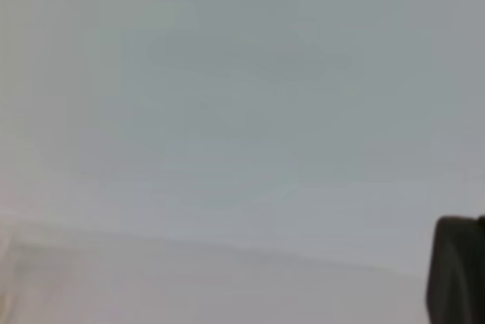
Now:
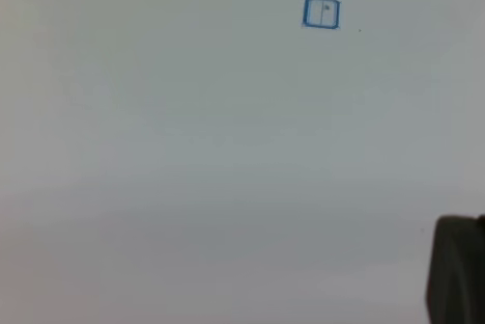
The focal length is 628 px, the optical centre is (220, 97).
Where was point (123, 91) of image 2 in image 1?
out of view
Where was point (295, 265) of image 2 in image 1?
out of view
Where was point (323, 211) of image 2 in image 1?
out of view
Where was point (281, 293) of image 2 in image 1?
out of view
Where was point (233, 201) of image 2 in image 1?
out of view
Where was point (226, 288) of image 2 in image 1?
out of view
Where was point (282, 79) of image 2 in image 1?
out of view
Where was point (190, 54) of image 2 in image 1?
out of view
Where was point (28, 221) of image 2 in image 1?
out of view
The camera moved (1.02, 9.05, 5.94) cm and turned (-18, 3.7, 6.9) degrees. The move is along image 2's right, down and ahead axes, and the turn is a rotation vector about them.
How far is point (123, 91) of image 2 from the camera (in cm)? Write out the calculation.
Same point in image 1: out of view, so can't triangulate
Estimated depth ≈ 30.7 cm
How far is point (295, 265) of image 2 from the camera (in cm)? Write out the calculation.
Same point in image 1: out of view, so can't triangulate
Estimated depth ≈ 24.3 cm
